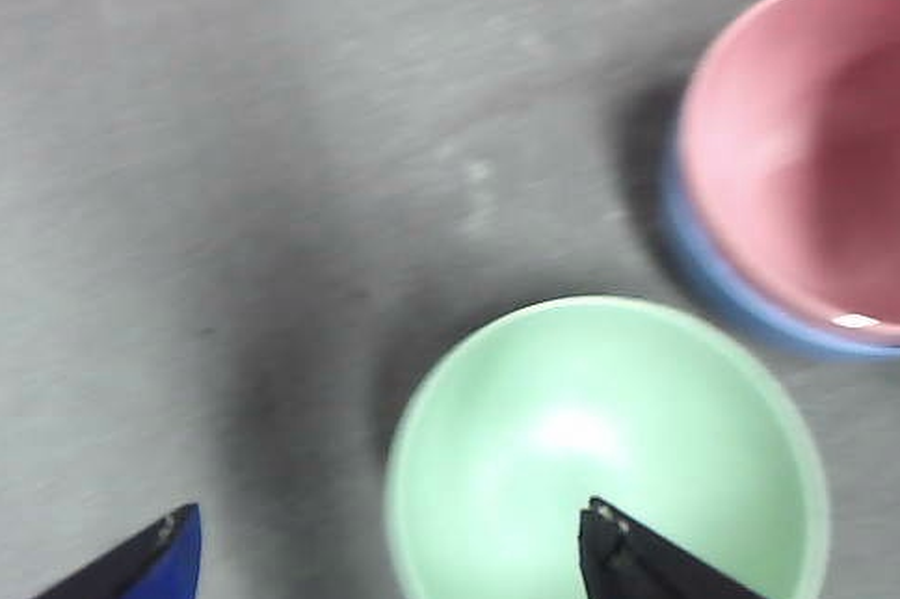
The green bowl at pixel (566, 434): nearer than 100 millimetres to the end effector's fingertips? no
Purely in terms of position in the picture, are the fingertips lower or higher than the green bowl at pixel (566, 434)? lower
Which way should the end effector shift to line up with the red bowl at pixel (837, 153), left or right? right
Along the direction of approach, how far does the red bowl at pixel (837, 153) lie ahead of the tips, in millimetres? 286
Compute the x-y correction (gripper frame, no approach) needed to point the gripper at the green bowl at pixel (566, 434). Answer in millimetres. right 76 and down 89
